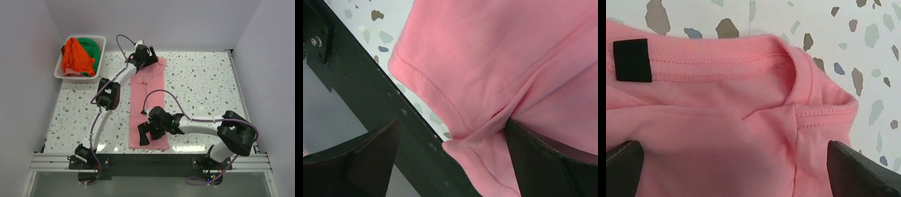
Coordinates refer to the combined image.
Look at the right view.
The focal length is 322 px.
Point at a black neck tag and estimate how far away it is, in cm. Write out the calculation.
Position in the image: (632, 59)
Edge pixels: (629, 40), (634, 81)
Size in the image = sqrt((634 - 629)**2 + (81 - 40)**2) = 41 px
Physical size ~ 1.9 cm
Distance from the camera = focal length * physical size / size in the image = 322 * 1.9 / 41 = 14.9 cm
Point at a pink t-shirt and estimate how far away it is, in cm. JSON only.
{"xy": [729, 142], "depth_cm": 16.6}
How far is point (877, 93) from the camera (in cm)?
24.8
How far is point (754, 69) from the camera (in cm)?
18.0
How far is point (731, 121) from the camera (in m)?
0.169
